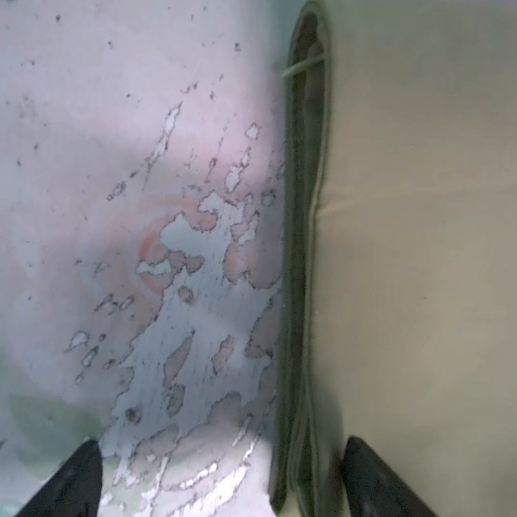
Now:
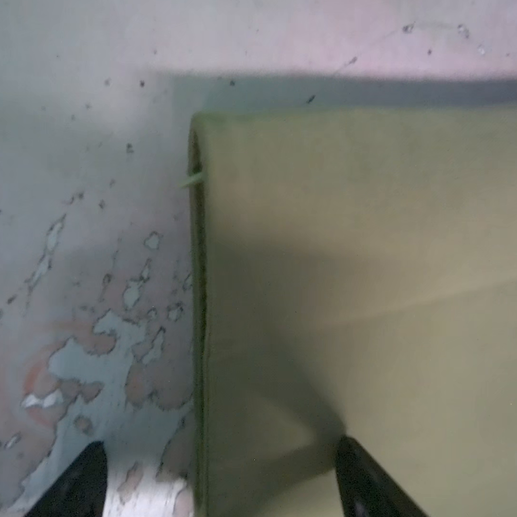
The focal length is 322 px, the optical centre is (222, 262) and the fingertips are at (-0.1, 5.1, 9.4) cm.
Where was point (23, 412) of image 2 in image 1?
[137, 277]
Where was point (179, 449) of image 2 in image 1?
[266, 327]
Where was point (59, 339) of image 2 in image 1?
[170, 214]
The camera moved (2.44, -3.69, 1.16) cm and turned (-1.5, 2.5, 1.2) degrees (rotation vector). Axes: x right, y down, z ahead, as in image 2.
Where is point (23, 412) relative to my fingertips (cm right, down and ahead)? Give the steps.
Match in image 1: (137, 277)
Lens distortion: small
Without the rotation = (137, 277) rotated by (1.5, -2.5, -1.2) degrees = (122, 271)
Disparity in y = 271 - 412 = -141 px
Pixels from centre = 271 - 262 = 9 px
Depth = (focal length × move down - pixels from centre × move ahead) / disparity = (322 × (-3.69) - 9 × 1.16) / (-141) = (-1188.18 - 10.44) / (-141) = -1198.62 / (-141) = 8.5 cm
Right of the camera ≈ -5.2 cm
Down from the camera ≈ 3.7 cm
From the fingertips = (right, down, depth) - fingertips = (-5.2, 3.7, 8.5) - (-0.1, 5.1, 9.4) = (-5.1, -1.4, -0.9) cm
Would closing now pinch that exact spot? no
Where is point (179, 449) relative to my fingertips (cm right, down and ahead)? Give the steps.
Match in image 1: (266, 327)
Lens distortion: small
Without the rotation = (266, 327) rotated by (1.5, -2.5, -1.2) degrees = (253, 317)
Disparity in y = 317 - 449 = -132 px
Pixels from centre = 317 - 262 = 55 px
Depth = (focal length × move down - pixels from centre × move ahead) / disparity = (322 × (-3.69) - 55 × 1.16) / (-132) = (-1188.18 - 63.8) / (-132) = -1251.98 / (-132) = 9.5 cm
Right of the camera ≈ -1.2 cm
Down from the camera ≈ 5.1 cm
From the fingertips = (right, down, depth) - fingertips = (-1.2, 5.1, 9.5) - (-0.1, 5.1, 9.4) = (-1.1, 0.0, 0.1) cm
Would closing now pinch that exact spot? yes
